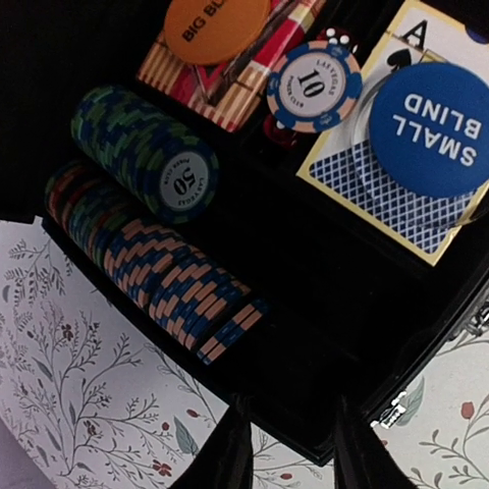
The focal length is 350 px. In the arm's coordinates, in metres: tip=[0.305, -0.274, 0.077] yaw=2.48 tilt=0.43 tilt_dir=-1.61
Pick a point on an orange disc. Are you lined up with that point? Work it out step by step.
Orange disc: at (206, 31)
Where the gripper would land: (325, 348)
Error right in the picture ≈ -0.044 m
Error up in the picture ≈ 0.133 m
Picture right, in the arm's axes = (cos(yaw), sin(yaw)) = (cos(2.48), sin(2.48)) = (-0.789, 0.614)
Picture up, in the arm's axes = (-sin(yaw), cos(yaw)) = (-0.614, -0.789)
Move = error right × picture right + error up × picture up = -0.044 × (-0.789, 0.614) + 0.133 × (-0.614, -0.789) = (-0.047, -0.132) m
New position = tip + move = (0.305, -0.274) + (-0.047, -0.132) = (0.258, -0.406) m
Distance to move = √((-0.047)² + (-0.132)²) = 0.140 m
Lined up (within 0.02 m)? 0.140 ≥ 0.02, so no
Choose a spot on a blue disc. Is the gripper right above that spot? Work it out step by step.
Blue disc: at (436, 126)
Where the gripper would land: (325, 348)
Error right in the picture ≈ 0.041 m
Error up in the picture ≈ 0.087 m
Picture right, in the arm's axes = (cos(yaw), sin(yaw)) = (cos(2.48), sin(2.48)) = (-0.789, 0.614)
Picture up, in the arm's axes = (-sin(yaw), cos(yaw)) = (-0.614, -0.789)
Move = error right × picture right + error up × picture up = 0.041 × (-0.789, 0.614) + 0.087 × (-0.614, -0.789) = (-0.086, -0.043) m
New position = tip + move = (0.305, -0.274) + (-0.086, -0.043) = (0.219, -0.317) m
Distance to move = √((-0.086)² + (-0.043)²) = 0.096 m
Lined up (within 0.02 m)? 0.096 ≥ 0.02, so no
